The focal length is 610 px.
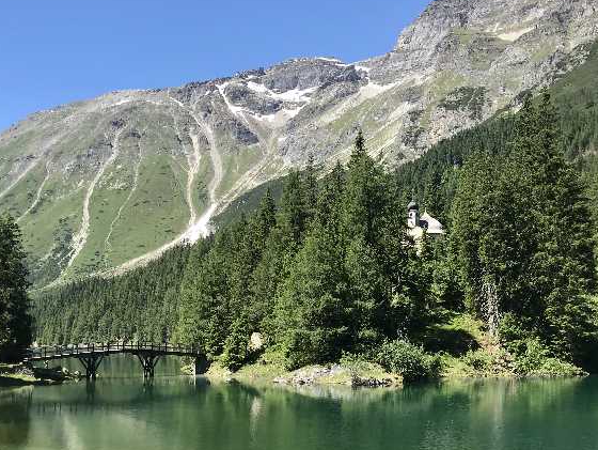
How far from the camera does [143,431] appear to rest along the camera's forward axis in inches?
1842

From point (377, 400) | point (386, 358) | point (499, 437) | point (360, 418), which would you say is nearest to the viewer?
point (499, 437)

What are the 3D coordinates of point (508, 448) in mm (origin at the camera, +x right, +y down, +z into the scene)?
(12941, 13778, 36736)

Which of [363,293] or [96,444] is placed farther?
[363,293]

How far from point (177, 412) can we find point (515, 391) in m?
33.9

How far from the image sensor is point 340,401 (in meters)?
59.2

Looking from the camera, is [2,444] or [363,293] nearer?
[2,444]

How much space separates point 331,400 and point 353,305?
1736 centimetres

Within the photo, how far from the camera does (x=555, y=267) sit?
76.5 m

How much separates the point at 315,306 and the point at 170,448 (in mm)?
36651

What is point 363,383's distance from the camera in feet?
230

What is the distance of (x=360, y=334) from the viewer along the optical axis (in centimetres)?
7391

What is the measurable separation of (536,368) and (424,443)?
41979mm

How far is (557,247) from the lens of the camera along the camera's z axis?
256ft

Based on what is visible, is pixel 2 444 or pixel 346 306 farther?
pixel 346 306

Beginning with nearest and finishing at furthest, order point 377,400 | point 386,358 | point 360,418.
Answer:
point 360,418, point 377,400, point 386,358

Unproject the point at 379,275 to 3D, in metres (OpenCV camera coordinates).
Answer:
(10.13, 6.38, 75.75)

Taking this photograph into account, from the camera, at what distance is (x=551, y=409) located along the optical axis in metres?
49.8

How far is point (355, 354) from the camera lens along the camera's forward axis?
2946 inches

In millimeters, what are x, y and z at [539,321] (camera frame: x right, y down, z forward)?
(31311, 12571, 78394)

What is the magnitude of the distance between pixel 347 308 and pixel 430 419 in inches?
1146

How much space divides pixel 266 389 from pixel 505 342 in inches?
1244

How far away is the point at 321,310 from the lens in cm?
7426
